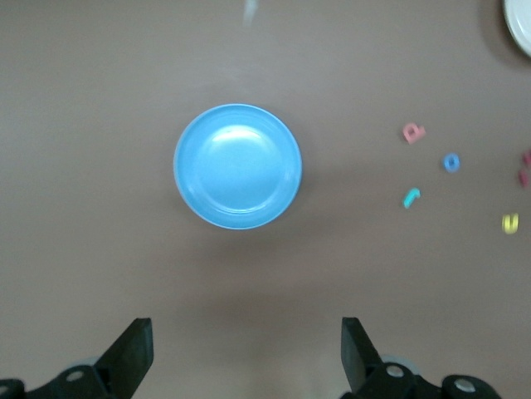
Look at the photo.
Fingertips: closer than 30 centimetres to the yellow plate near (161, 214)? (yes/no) Not visible
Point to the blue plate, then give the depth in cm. (238, 167), 52.4 centimetres
